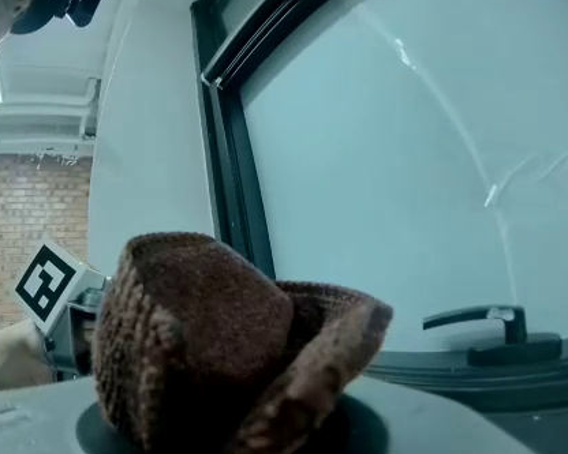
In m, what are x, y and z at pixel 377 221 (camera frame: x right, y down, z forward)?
(0.149, -0.010, 0.332)

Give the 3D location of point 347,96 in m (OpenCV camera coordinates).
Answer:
(0.130, -0.251, 0.378)

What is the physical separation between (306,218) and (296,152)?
152mm

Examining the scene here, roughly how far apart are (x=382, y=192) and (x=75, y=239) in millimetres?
1971

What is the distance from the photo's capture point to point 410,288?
0.285m

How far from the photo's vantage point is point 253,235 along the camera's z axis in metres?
0.461

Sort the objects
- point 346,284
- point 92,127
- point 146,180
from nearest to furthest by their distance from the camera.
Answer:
point 346,284 → point 146,180 → point 92,127

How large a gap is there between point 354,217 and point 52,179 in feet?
7.395

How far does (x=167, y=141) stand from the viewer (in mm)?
474

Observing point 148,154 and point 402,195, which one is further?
point 148,154

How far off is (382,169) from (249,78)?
518 mm

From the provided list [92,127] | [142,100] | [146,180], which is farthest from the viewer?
[92,127]

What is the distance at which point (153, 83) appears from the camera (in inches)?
19.47

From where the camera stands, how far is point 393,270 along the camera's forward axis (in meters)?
0.306

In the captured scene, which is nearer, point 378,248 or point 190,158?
point 378,248

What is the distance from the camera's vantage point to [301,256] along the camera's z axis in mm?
425

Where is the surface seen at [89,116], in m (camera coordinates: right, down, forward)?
(-1.593, -1.046, 1.197)

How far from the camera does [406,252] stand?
0.975 feet

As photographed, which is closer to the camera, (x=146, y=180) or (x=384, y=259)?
(x=384, y=259)

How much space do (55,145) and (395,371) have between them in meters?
2.544

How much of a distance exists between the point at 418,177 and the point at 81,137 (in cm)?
232.6

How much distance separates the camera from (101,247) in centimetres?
28.8

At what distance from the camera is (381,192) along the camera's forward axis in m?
0.332
